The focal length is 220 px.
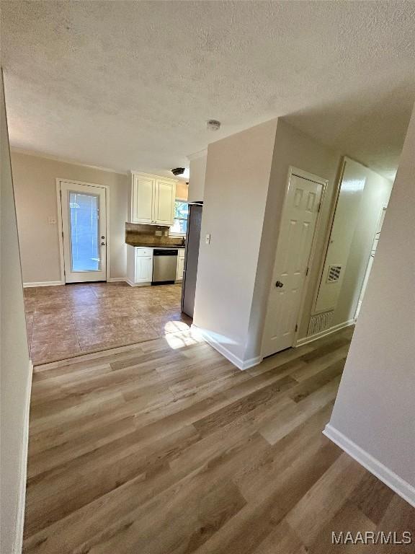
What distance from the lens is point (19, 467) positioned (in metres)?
1.16

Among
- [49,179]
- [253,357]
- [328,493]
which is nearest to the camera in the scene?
[328,493]

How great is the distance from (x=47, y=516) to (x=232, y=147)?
9.92ft

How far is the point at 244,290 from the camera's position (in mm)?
2287

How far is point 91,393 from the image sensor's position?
1872mm

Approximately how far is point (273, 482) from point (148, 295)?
3.59 meters

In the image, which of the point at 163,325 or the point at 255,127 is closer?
the point at 255,127

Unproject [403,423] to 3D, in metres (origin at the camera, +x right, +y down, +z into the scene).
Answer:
(1.21, 0.90, 1.34)

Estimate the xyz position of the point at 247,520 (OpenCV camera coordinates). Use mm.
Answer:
(210, 1278, 1149)

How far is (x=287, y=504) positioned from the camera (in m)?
1.23

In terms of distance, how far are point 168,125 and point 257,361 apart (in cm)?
268

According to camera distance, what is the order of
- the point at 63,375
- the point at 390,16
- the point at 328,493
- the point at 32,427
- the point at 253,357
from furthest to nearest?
the point at 253,357, the point at 63,375, the point at 32,427, the point at 328,493, the point at 390,16

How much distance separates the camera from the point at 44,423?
1.58 meters

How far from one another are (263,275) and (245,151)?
49.2 inches

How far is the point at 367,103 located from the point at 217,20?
1195 millimetres

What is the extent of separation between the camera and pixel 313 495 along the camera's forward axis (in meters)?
1.29

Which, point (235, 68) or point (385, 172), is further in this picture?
point (385, 172)

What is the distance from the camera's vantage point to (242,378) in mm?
2234

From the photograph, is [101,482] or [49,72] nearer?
[101,482]

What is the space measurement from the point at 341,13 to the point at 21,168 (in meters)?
4.86

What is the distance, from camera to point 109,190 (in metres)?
4.66

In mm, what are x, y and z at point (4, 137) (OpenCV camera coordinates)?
(-1303, -896, 1405)

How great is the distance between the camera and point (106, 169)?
4512 millimetres
